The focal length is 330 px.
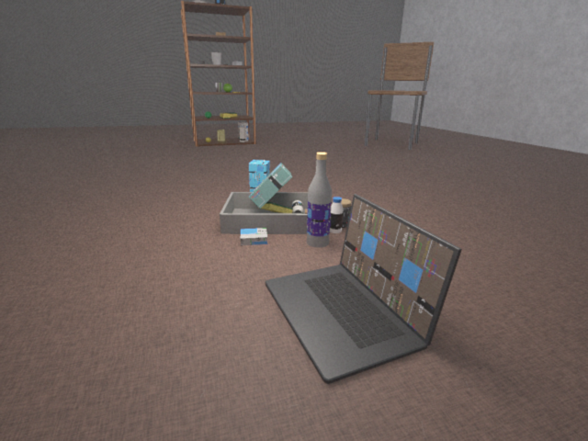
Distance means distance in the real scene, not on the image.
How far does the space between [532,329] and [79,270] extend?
45.37 inches

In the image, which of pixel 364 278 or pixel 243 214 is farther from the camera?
pixel 243 214

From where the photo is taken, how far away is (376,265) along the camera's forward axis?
2.632ft

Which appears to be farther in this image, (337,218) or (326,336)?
(337,218)

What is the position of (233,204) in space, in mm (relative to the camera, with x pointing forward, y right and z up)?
(1384, -253, 68)

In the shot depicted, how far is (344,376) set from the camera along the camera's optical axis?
591 millimetres

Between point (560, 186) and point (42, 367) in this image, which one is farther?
point (560, 186)

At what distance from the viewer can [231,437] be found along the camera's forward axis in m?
0.493

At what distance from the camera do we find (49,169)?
1998 millimetres

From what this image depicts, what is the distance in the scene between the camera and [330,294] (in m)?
0.814

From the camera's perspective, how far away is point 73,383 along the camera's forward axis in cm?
57.9

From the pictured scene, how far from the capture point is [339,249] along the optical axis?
106.8 centimetres

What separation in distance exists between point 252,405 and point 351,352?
210 mm

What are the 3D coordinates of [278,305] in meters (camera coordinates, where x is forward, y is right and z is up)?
(0.778, -0.036, -0.201)

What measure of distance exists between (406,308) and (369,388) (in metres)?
0.202

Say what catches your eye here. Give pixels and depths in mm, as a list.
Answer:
- laptop (369, 294): 818 mm
- bottle (319, 206): 1023 mm
- box (254, 236): 1086 mm

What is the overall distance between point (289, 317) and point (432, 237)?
1.135 ft

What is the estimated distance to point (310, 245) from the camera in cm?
108.4
